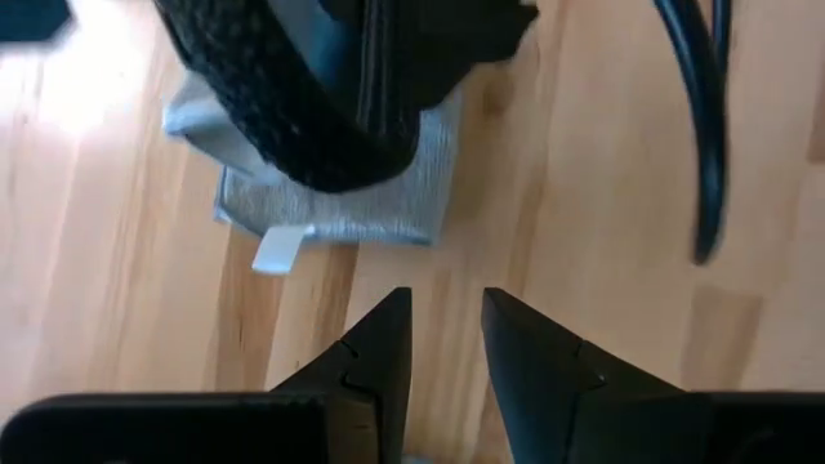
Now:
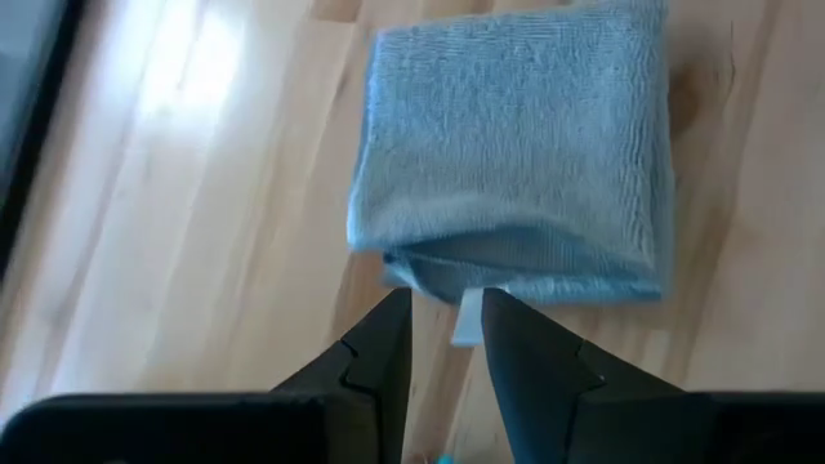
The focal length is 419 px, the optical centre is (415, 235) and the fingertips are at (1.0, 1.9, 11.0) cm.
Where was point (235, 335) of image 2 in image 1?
[123, 338]
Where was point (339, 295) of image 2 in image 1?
[222, 288]
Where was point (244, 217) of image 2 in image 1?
[120, 222]
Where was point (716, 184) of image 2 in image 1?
[531, 151]
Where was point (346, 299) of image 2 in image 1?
[228, 291]
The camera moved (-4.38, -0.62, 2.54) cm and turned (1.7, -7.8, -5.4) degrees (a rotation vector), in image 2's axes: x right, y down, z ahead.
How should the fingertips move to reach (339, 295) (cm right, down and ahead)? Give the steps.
In image 1: (222, 288)
Lens distortion: small
Without the rotation = (222, 288) rotated by (-1.7, 7.8, 5.4) degrees = (282, 283)
Shift in x = 282 - 339 = -57 px
Pixels from centre = 282 - 415 = -133 px
Depth = (focal length * move right - pixels from centre * move ahead) / shift = (419 * (-4.38) - (-133) * 2.54) / (-57) = (-1835.22 - (-337.82)) / (-57) = -1497.4 / (-57) = 26.3 cm
Right of the camera = (x - centre x) * depth / focal length = (339 - 415) * 26.3 / 419 = -4.8 cm
Down from the camera = (y - centre y) * depth / focal length = (295 - 235) * 26.3 / 419 = 3.8 cm
From the fingertips = (right, down, depth) - fingertips = (-4.8, 3.8, 26.3) - (1.0, 1.9, 11.0) = (-5.8, 1.9, 15.3) cm
Would closing now pinch that exact spot? no
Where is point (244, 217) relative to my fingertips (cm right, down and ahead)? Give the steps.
In image 1: (120, 222)
Lens distortion: small
Without the rotation = (120, 222) rotated by (-1.7, 7.8, 5.4) degrees = (200, 212)
Shift in x = 200 - 244 = -44 px
Pixels from centre = 200 - 415 = -215 px
Depth = (focal length * move right - pixels from centre * move ahead) / shift = (419 * (-4.38) - (-215) * 2.54) / (-44) = (-1835.22 - (-546.1)) / (-44) = -1289.12 / (-44) = 29.3 cm
Right of the camera = (x - centre x) * depth / focal length = (244 - 415) * 29.3 / 419 = -12.0 cm
Down from the camera = (y - centre y) * depth / focal length = (217 - 235) * 29.3 / 419 = -1.3 cm
From the fingertips = (right, down, depth) - fingertips = (-12.0, -1.3, 29.3) - (1.0, 1.9, 11.0) = (-13.0, -3.2, 18.3) cm
Would closing now pinch that exact spot? no
